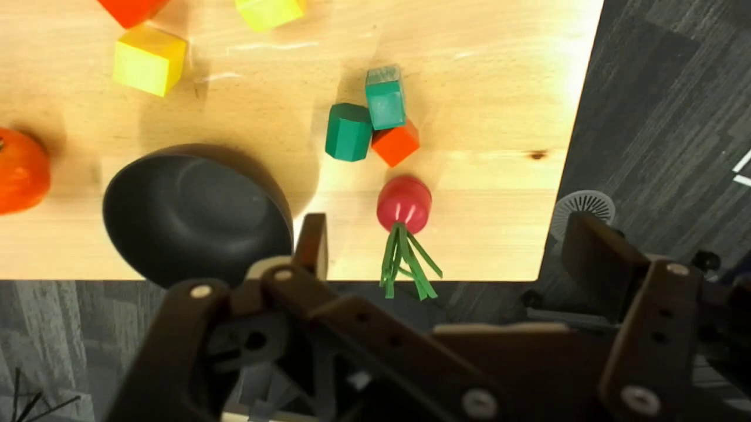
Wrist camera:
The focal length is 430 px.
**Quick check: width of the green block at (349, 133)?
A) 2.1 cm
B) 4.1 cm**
B)

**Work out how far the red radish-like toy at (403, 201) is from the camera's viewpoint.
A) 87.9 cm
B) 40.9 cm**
B)

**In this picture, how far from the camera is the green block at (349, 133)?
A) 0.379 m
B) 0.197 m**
A)

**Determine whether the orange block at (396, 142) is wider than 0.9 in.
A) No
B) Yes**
B)

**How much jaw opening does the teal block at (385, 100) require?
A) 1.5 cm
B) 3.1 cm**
B)

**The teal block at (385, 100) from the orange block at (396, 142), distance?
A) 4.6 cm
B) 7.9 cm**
A)

